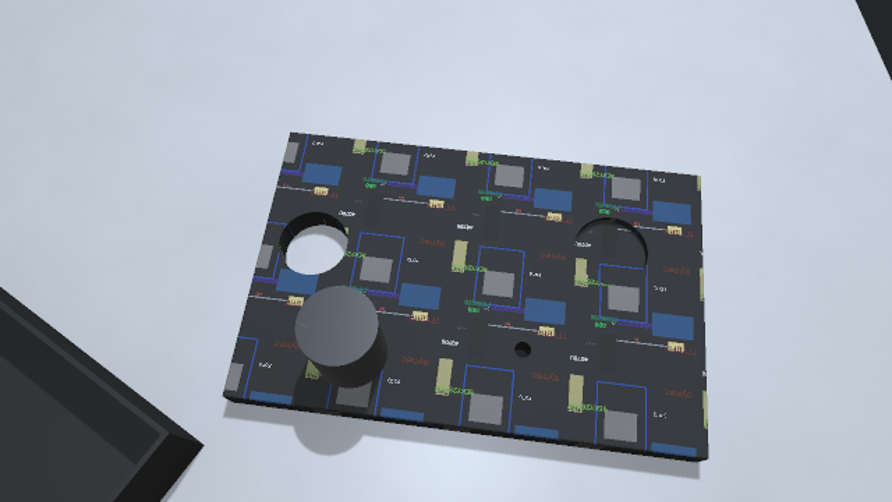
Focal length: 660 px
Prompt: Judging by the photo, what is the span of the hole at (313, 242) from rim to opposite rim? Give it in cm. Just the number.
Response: 3

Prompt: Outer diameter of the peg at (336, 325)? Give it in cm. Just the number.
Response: 3

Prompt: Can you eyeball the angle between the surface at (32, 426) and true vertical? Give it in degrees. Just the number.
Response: 90

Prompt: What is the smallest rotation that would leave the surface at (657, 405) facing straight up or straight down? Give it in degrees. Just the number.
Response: 0

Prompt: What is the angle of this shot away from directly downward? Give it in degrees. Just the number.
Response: 23

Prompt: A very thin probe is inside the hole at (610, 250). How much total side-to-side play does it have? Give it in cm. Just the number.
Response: 3

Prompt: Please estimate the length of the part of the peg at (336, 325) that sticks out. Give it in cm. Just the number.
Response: 4

